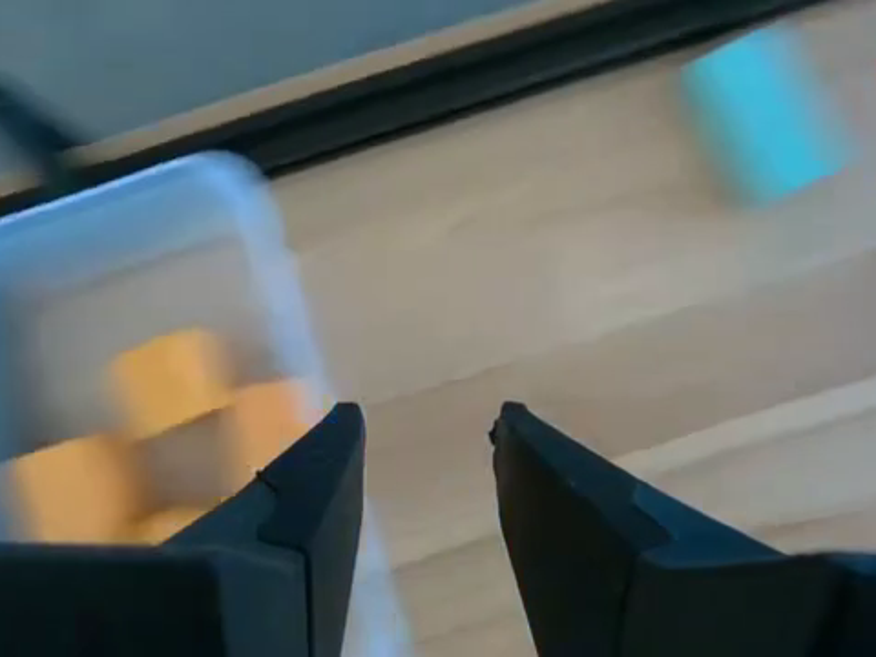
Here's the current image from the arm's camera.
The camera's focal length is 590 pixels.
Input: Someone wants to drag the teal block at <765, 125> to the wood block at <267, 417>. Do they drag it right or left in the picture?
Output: Left.
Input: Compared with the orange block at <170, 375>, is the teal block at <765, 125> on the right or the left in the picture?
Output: Right.
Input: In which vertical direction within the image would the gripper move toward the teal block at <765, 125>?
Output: Up.
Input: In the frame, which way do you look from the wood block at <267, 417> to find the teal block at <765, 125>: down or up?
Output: Up.
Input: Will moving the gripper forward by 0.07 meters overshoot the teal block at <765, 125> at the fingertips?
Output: No.
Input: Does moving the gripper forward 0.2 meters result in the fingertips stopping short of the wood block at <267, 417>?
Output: No.
